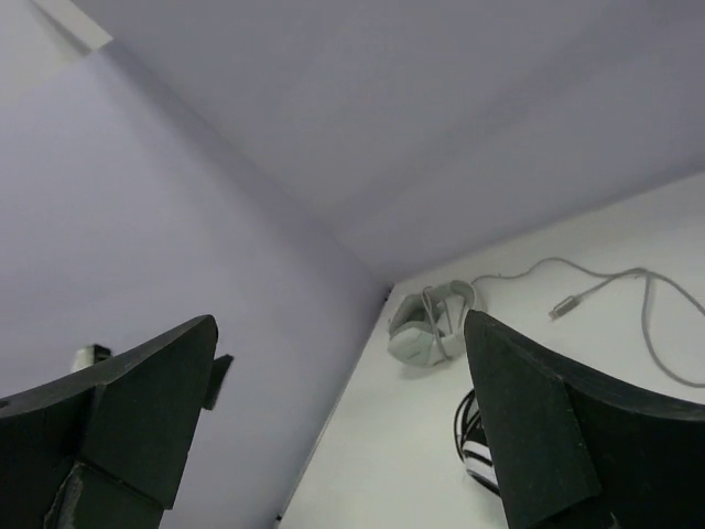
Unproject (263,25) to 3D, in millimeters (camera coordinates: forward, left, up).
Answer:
(826, 174, 462)

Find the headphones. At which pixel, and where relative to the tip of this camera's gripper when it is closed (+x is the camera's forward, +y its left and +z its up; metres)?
(474, 441), offset (0.378, -0.151, -0.192)

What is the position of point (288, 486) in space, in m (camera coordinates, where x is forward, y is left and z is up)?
(0.966, 0.149, -0.488)

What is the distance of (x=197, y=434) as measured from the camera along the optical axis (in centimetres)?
89.4

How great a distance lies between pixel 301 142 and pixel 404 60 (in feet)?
1.117

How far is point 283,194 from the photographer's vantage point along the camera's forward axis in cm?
116.8

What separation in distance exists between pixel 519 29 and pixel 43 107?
92.4cm

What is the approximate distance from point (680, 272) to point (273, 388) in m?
0.808

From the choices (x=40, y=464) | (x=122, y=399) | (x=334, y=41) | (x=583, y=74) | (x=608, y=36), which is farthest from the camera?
(x=334, y=41)

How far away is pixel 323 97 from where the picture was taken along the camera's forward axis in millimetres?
888

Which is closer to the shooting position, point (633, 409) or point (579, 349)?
point (633, 409)

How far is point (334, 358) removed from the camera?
1.123m

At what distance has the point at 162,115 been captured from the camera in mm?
1033

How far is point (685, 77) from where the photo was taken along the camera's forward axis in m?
0.596

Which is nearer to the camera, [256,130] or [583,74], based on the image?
[583,74]

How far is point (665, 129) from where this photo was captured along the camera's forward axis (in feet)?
2.144

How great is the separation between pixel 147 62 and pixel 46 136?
0.993 ft

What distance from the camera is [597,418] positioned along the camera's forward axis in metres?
0.069
